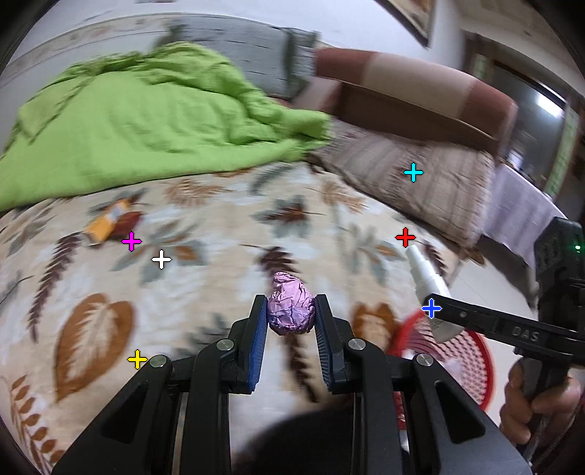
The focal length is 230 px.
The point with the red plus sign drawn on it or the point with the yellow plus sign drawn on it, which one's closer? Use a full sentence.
Of the point with the yellow plus sign drawn on it and the point with the red plus sign drawn on it, the shallower in depth is the point with the yellow plus sign drawn on it.
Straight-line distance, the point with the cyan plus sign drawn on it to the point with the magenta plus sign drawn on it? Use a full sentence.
Taking depth into account, the point with the cyan plus sign drawn on it and the point with the magenta plus sign drawn on it are 70.3 centimetres apart.
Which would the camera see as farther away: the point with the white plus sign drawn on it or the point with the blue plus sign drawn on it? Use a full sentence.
Measured from the camera, the farther of the point with the white plus sign drawn on it and the point with the blue plus sign drawn on it is the point with the white plus sign drawn on it.
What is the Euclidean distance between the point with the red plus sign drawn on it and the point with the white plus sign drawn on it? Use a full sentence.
The point with the white plus sign drawn on it lies at a distance from the point with the red plus sign drawn on it of about 48.0 centimetres.
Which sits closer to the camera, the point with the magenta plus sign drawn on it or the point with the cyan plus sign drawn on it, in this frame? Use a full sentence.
In this photo, of the point with the magenta plus sign drawn on it and the point with the cyan plus sign drawn on it, the one closer to the camera is the point with the magenta plus sign drawn on it.
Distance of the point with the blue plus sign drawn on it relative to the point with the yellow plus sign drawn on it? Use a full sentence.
Between the point with the yellow plus sign drawn on it and the point with the blue plus sign drawn on it, the distance is 28.4 centimetres.
